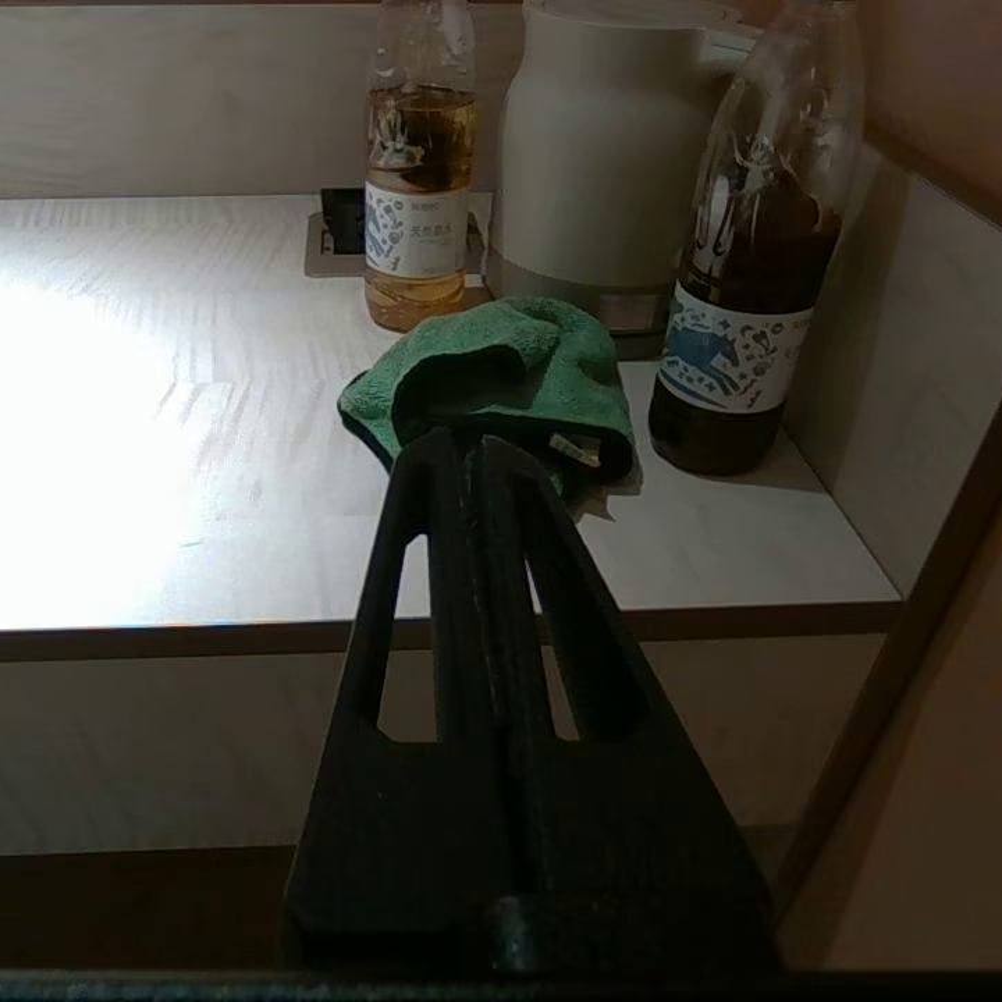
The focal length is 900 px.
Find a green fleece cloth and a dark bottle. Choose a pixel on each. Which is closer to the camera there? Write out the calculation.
Green fleece cloth: pixel (501, 370), depth: about 44.1 cm
Dark bottle: pixel (773, 189), depth: about 37.3 cm
Comparison: 37.3 < 44.1
Answer: dark bottle
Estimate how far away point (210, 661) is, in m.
0.39
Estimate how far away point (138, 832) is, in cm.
45.5
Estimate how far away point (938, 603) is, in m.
0.40
